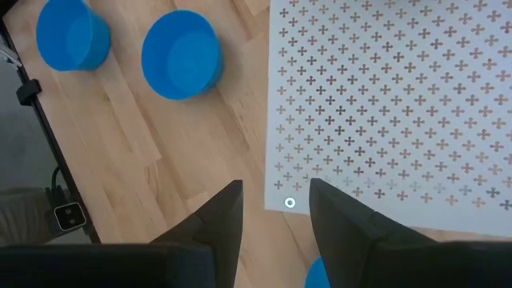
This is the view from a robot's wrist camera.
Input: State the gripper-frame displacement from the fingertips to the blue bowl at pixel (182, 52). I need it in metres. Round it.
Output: left: 0.12, up: 0.05, forward: 0.32
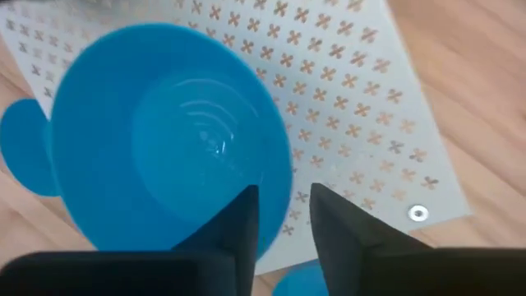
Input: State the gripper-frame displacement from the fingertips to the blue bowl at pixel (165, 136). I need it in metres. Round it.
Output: left: 0.06, up: 0.01, forward: 0.05
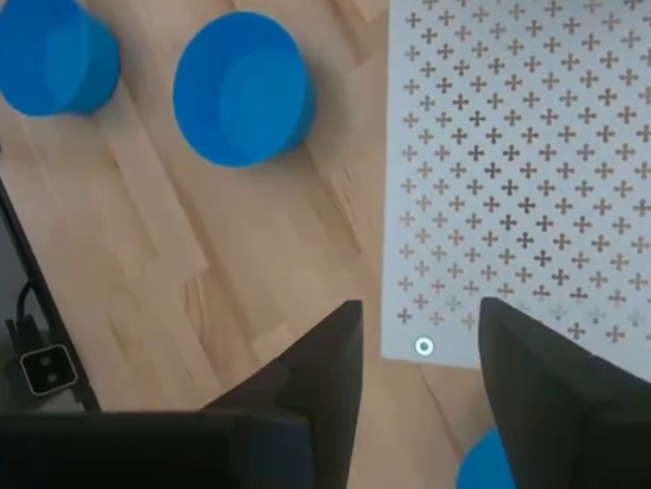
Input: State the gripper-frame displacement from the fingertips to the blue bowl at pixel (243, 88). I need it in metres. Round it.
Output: left: 0.13, up: 0.04, forward: 0.32
